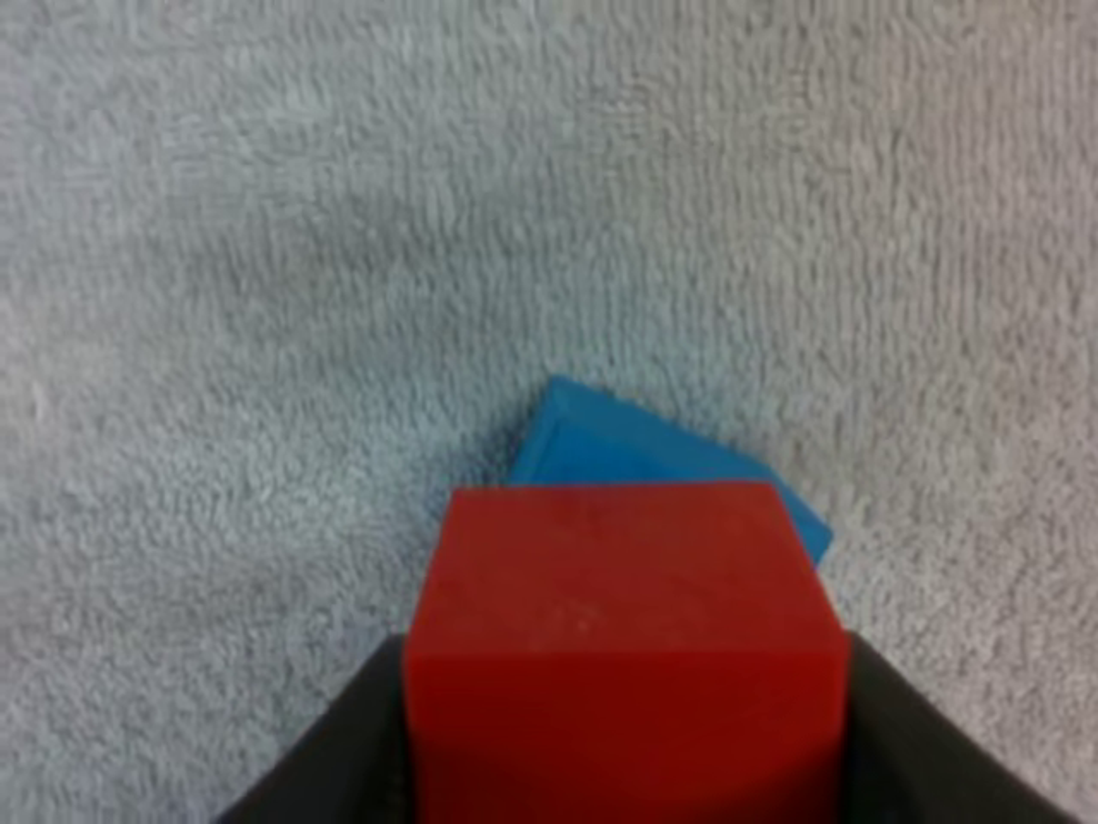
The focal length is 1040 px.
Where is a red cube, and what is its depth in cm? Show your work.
Pixel: (627, 653)
Opposite edges: (405, 653), (848, 653)
Size in the image = 848 - 405 = 443 px
Actual size ~ 3.9 cm
Depth = focal length * actual size / size in the image = 1040 * 3.9 / 443 = 9.2 cm
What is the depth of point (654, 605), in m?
0.098
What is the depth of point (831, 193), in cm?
16.4
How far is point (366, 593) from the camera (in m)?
0.174
